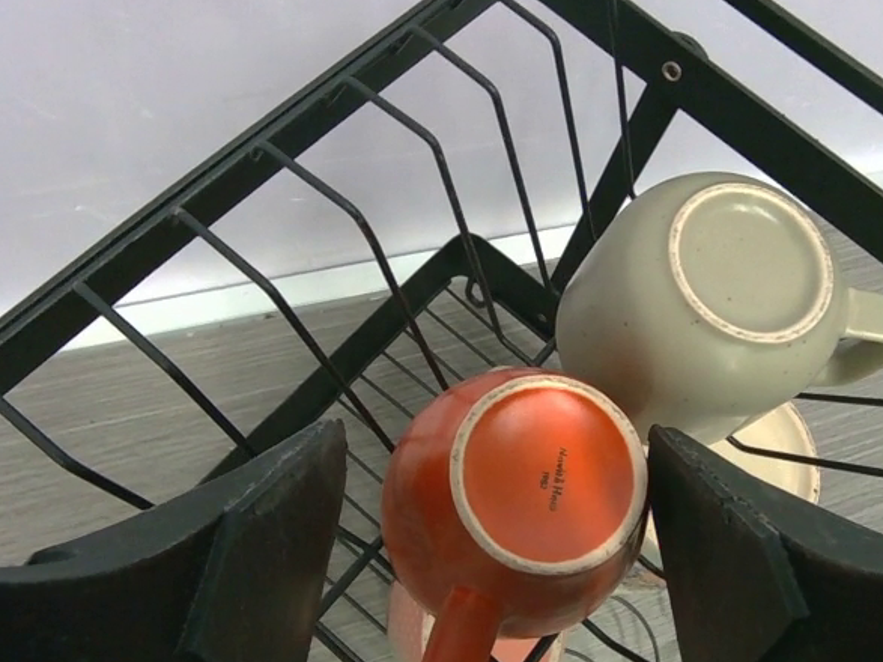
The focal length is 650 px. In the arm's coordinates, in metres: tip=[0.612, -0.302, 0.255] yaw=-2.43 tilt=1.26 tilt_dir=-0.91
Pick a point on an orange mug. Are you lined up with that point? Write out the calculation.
Orange mug: pixel (516, 473)
Where the gripper would land if lowered straight down: (494, 438)
Error right in the image ≈ 0.000 m
Error up in the image ≈ -0.013 m
Image right, in the arm's axes = (cos(yaw), sin(yaw)) = (cos(-2.43), sin(-2.43)) = (-0.757, -0.653)
Image up, in the arm's axes = (-sin(yaw), cos(yaw)) = (0.653, -0.757)
Move = error right × image right + error up × image up = 0.000 × (-0.757, -0.653) + (-0.013) × (0.653, -0.757) = (-0.008, 0.010) m
Goal = tip + move = (0.612, -0.302) + (-0.008, 0.010) = (0.604, -0.292) m
Length of the move = √((-0.008)² + 0.010²) = 0.013 m
Lined up (within 0.02 m)? 0.013 < 0.02, so yes
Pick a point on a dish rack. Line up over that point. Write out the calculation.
Dish rack: pixel (464, 315)
Where the gripper would land if lowered straight down: (494, 438)
Error right in the image ≈ 0.009 m, ignoring height (the point only appears left of the landing spot because of the viewpoint)
Error up in the image ≈ 0.132 m
Image right, in the arm's axes = (cos(yaw), sin(yaw)) = (cos(-2.43), sin(-2.43)) = (-0.757, -0.653)
Image up, in the arm's axes = (-sin(yaw), cos(yaw)) = (0.653, -0.757)
Move = error right × image right + error up × image up = 0.009 × (-0.757, -0.653) + 0.132 × (0.653, -0.757) = (0.079, -0.106) m
Goal = tip + move = (0.612, -0.302) + (0.079, -0.106) = (0.691, -0.408) m
Length of the move = √(0.079² + (-0.106)²) = 0.132 m
Already lined up (within 0.02 m)? 0.132 ≥ 0.02, so no
